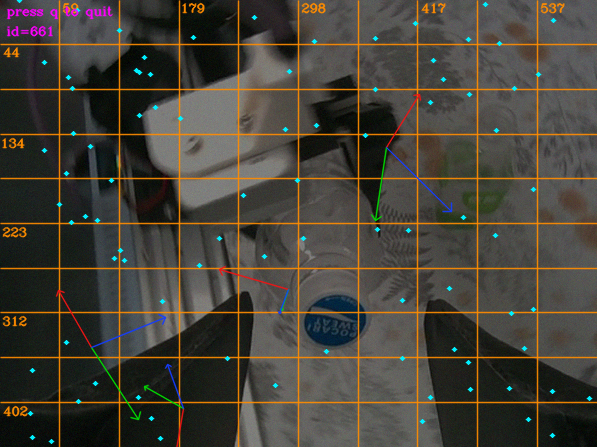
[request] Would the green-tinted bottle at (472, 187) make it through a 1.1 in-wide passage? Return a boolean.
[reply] False
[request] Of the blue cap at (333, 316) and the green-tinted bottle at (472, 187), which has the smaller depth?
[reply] The blue cap.
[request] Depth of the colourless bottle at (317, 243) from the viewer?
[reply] 8.1 in.
